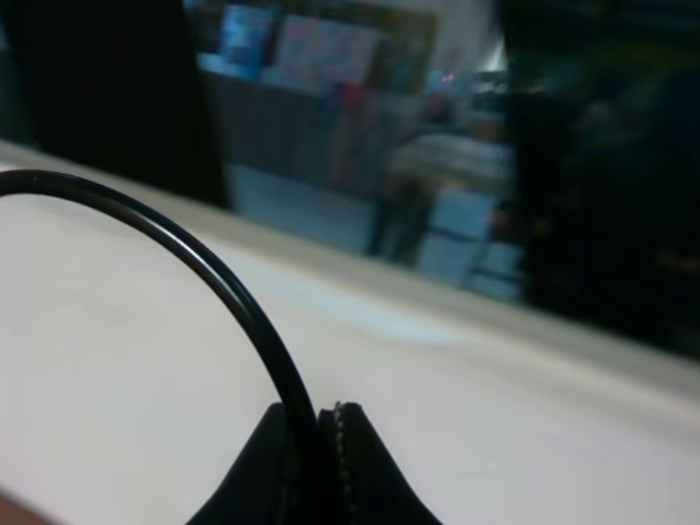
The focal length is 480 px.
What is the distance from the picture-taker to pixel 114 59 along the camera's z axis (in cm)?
35.9

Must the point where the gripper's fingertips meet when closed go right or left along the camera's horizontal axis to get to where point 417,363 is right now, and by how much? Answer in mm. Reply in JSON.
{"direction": "right", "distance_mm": 50}

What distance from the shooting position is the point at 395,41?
293mm

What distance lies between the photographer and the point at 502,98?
0.29 metres

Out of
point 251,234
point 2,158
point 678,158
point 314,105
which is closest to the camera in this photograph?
point 678,158

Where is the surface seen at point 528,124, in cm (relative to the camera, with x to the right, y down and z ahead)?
(10.5, -8.1, 28.7)

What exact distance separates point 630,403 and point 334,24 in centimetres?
28.6

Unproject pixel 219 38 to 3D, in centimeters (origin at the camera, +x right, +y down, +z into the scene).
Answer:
(-9.3, -15.8, 32.8)

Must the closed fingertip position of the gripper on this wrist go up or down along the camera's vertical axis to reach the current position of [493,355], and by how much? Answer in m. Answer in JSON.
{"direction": "down", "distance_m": 0.022}

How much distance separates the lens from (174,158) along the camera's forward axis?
1.207ft

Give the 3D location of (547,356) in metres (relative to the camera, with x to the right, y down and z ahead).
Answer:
(0.116, 0.056, 0.288)

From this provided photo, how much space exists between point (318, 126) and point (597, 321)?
0.22 metres

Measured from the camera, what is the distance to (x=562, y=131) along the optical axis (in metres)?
0.28

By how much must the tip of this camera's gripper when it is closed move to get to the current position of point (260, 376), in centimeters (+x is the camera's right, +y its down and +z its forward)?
(-5.9, 5.1, 25.2)

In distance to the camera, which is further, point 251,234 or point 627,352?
point 251,234

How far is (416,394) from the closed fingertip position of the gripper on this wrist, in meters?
0.23

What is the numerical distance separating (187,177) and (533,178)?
25.2cm

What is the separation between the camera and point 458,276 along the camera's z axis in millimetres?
324

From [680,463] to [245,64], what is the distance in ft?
1.18

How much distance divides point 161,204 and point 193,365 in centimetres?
13.1

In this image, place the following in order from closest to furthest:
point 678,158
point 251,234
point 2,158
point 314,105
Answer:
point 678,158, point 314,105, point 251,234, point 2,158

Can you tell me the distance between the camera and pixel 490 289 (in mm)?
320

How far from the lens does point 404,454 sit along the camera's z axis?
326 millimetres

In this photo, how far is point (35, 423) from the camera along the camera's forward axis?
0.46 m

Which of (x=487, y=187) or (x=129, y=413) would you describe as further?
(x=129, y=413)

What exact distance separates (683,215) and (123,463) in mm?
482

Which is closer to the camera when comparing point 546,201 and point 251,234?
point 546,201
